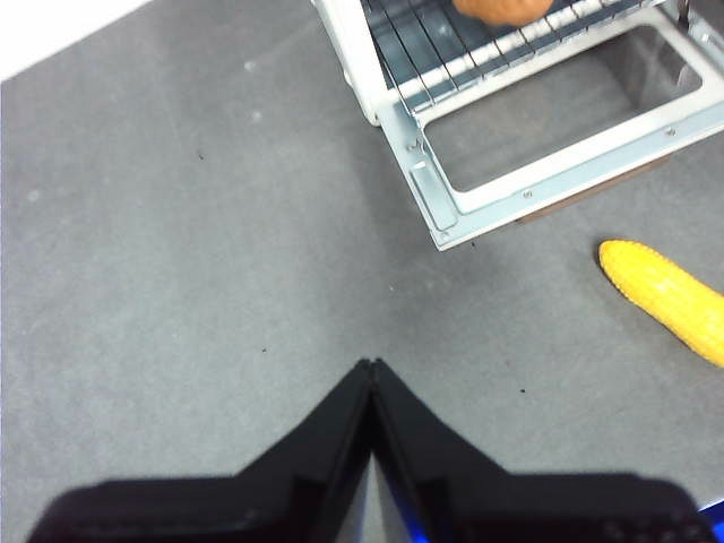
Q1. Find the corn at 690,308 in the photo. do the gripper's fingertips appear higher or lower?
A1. lower

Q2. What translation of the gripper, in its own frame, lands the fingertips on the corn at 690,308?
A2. right: 22.8cm / down: 8.3cm / forward: 23.3cm

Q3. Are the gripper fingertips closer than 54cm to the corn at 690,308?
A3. yes

